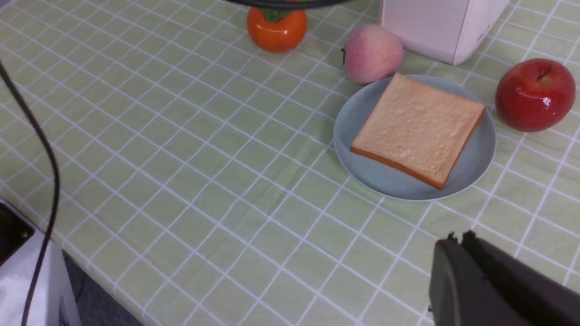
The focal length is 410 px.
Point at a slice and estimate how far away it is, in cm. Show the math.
Pixel: (413, 136)
Endpoints: (373, 109), (463, 147)
Apparent span = √((463 − 373)² + (147 − 109)²) = 98 px
True span ≈ 11.2 cm
Distance = focal length × true span / apparent span = 410 × 11.2 / 98 = 46.9 cm
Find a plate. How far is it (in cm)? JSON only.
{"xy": [379, 177], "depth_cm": 48.8}
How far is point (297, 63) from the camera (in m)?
0.617
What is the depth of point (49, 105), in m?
0.646
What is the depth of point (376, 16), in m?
0.645
